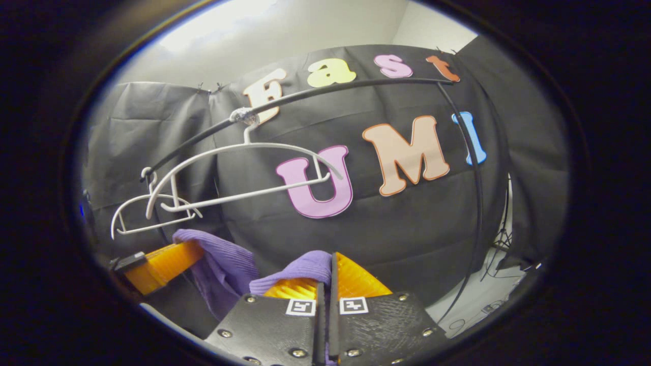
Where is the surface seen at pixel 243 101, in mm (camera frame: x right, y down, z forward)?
(-438, -512, 660)

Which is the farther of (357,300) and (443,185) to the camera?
(443,185)

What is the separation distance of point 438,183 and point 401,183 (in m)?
0.181

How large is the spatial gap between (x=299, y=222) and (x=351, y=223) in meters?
0.209

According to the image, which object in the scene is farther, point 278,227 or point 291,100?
point 278,227

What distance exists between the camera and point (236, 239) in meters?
0.650

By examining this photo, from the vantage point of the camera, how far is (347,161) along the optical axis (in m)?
0.601

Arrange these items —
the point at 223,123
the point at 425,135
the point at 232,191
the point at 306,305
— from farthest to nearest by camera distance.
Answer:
the point at 232,191 → the point at 425,135 → the point at 223,123 → the point at 306,305

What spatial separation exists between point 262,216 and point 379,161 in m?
0.541

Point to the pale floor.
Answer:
[483, 305]

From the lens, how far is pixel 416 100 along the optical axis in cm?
53.8

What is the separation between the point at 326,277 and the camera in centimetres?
9.5

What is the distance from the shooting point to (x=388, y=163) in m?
0.564

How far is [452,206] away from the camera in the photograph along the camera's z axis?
55.0 centimetres

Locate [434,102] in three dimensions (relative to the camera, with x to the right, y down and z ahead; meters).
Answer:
(0.494, -0.441, 0.524)

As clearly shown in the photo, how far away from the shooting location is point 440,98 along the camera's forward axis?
517 millimetres

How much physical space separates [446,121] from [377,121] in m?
0.346

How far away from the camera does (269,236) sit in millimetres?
651
